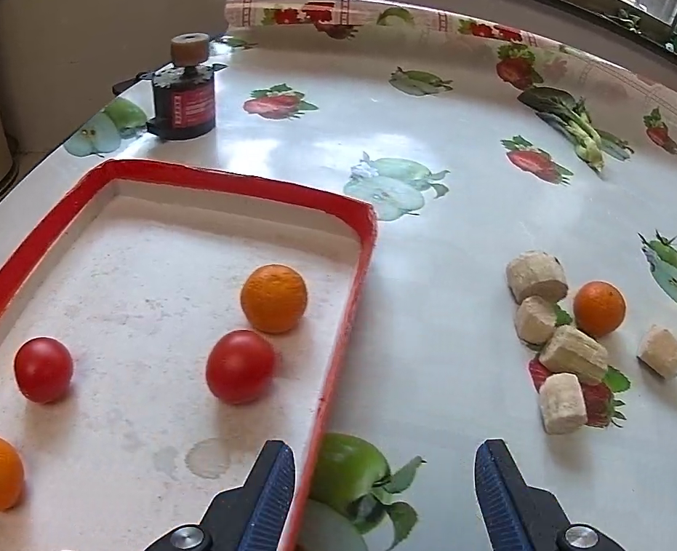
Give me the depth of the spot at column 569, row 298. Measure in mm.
About 282 mm
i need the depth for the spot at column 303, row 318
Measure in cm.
About 24.4 cm
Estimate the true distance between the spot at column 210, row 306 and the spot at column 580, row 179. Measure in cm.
About 37.9 cm
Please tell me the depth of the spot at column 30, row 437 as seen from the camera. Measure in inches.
About 6.9 in
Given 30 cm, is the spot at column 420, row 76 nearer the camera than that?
No
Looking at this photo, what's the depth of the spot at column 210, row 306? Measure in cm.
About 24.3 cm
